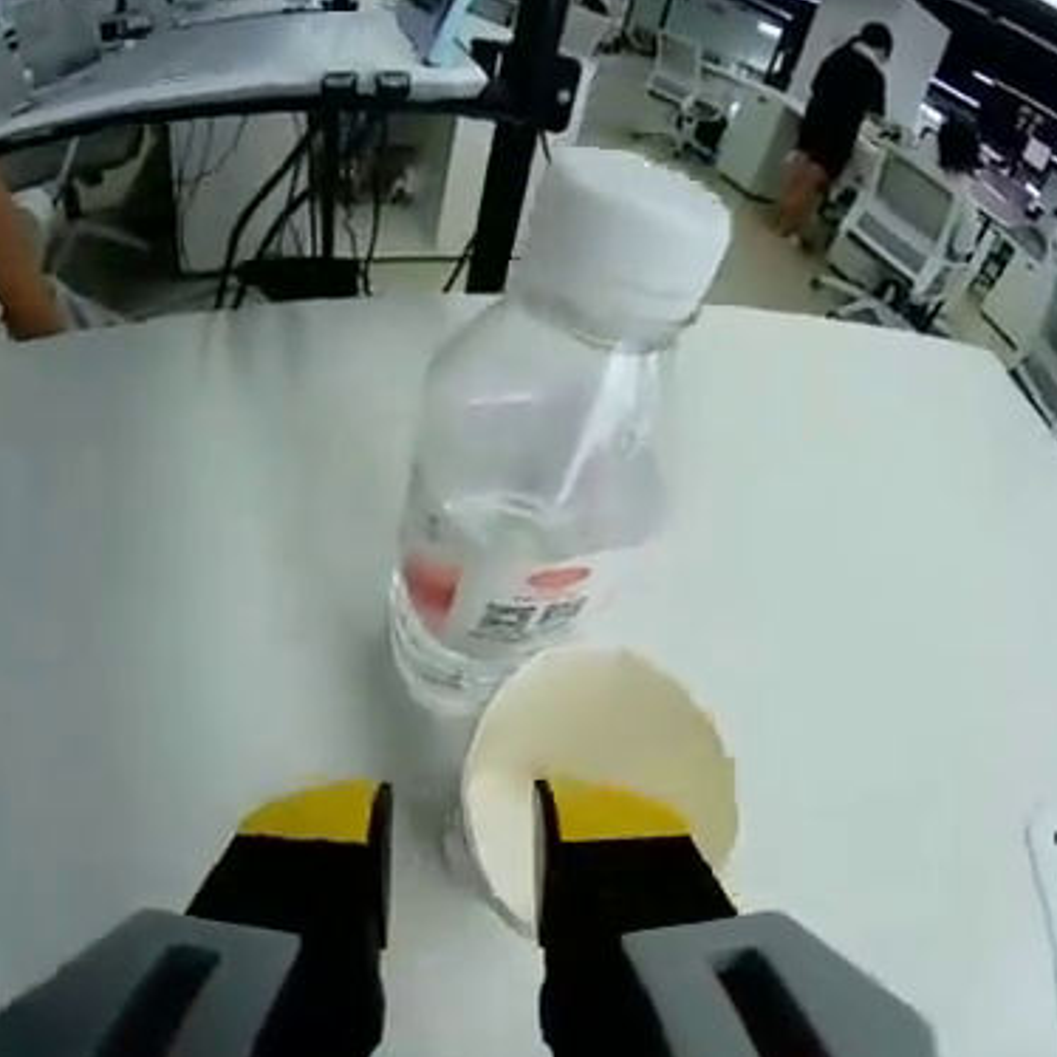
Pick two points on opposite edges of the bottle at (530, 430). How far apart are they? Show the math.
Actual size ≈ 4.9 cm
Opposite edges: (426, 408), (663, 460)
Size in the image = √((663 - 426)² + (460 - 408)²) = 243 px
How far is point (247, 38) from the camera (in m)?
0.30
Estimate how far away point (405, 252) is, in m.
1.76
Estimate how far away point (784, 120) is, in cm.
263.9
